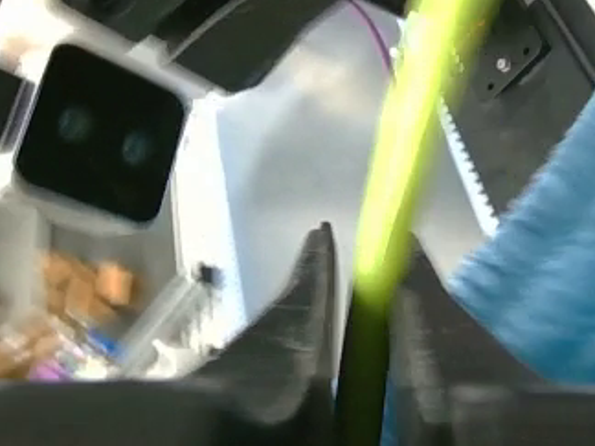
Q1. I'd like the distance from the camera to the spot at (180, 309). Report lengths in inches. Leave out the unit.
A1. 34.8

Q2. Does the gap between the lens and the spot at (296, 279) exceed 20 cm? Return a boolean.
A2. false

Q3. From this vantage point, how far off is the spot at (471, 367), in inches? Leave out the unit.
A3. 3.1

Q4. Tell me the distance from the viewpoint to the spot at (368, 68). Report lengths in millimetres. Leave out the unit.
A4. 714

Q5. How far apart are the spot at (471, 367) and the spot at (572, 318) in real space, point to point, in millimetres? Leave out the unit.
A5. 85

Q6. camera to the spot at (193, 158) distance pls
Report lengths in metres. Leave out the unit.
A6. 1.028

